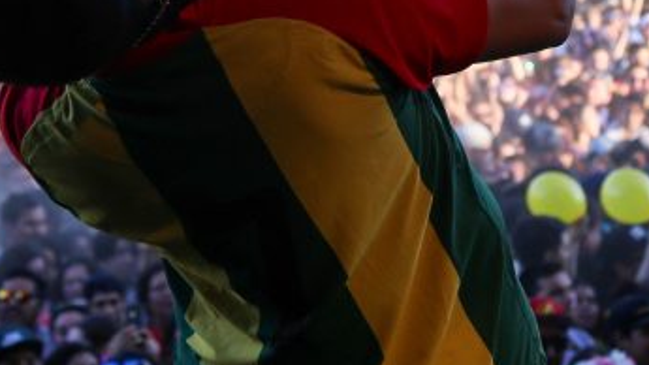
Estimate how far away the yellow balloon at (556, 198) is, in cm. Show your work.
Endpoints: (524, 200), (587, 200)
Actual size ≈ 31.4 cm
Size in the image = 587 - 524 = 63 px
Focal length ≈ 1930 px
Distance = focal length × actual size / size in the image = 1930 × 31.4 / 63 = 961.9 cm
